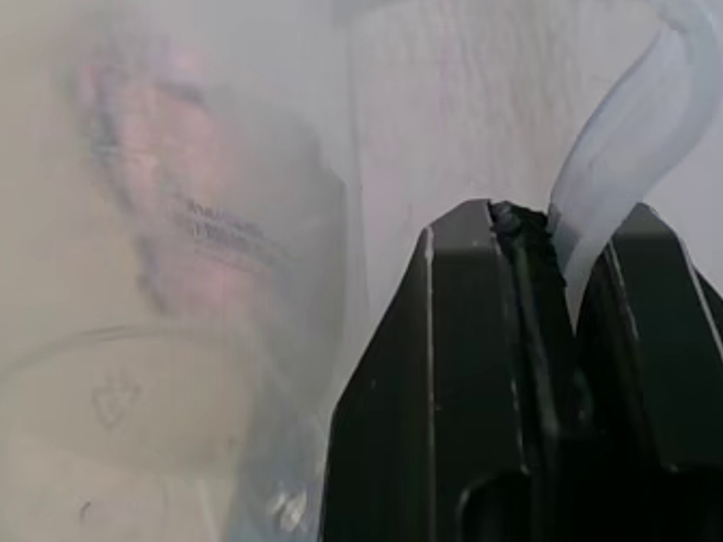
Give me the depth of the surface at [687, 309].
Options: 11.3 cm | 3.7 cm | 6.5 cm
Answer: 6.5 cm
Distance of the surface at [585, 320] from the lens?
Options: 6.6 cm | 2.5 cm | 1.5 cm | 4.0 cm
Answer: 6.6 cm
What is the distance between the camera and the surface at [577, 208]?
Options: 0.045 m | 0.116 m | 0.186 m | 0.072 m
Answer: 0.072 m
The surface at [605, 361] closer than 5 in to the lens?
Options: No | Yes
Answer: Yes
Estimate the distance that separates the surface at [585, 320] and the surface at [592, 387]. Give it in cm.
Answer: 0.5 cm
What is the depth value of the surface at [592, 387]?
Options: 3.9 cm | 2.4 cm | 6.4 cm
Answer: 6.4 cm
